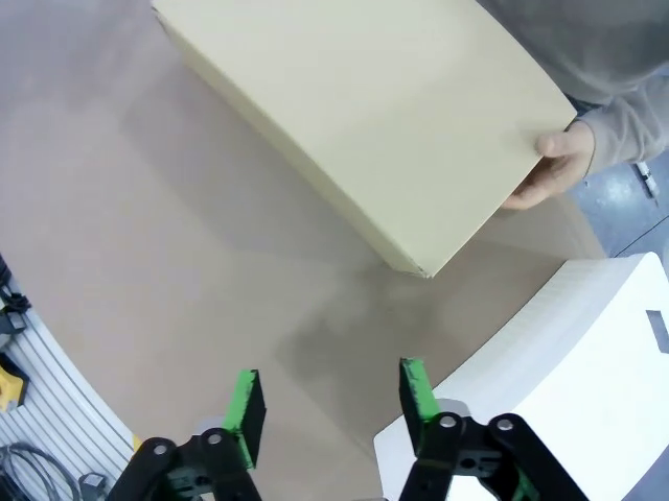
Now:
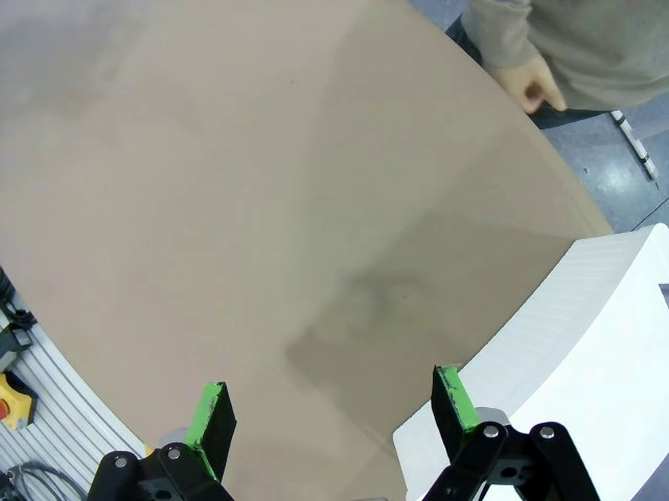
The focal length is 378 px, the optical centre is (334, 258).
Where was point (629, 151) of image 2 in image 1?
[631, 168]
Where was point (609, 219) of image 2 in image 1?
[605, 237]
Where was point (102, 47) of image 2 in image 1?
[111, 38]
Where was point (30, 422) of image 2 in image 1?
[21, 404]
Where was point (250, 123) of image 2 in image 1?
[252, 125]
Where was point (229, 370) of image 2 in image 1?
[222, 366]
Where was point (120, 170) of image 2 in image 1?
[122, 164]
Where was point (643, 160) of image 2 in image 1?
[644, 177]
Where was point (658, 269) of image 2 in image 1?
[645, 296]
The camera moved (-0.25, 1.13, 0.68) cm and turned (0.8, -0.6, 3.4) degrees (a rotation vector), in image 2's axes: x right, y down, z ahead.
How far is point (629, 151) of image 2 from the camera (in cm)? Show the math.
Same point in image 1: (631, 168)
Lens distortion: too large to triangulate
Depth by eye ≈ 126.6 cm
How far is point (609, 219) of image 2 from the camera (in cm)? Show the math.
Same point in image 1: (605, 237)
Lens distortion: too large to triangulate
Depth by eye ≈ 126.9 cm
